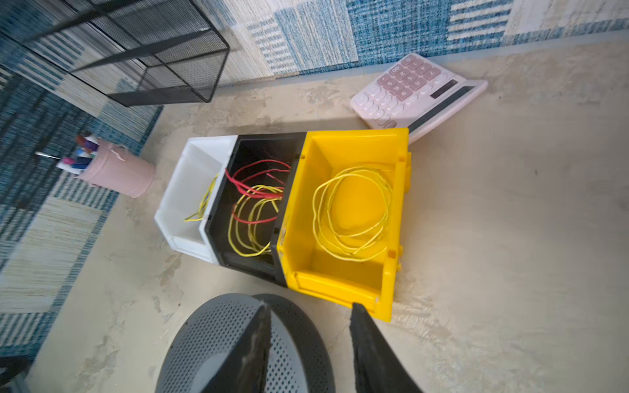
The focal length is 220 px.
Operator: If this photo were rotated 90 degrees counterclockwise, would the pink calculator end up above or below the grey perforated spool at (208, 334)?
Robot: above
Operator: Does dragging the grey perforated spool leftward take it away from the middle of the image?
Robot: yes
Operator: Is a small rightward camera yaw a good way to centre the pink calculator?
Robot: yes
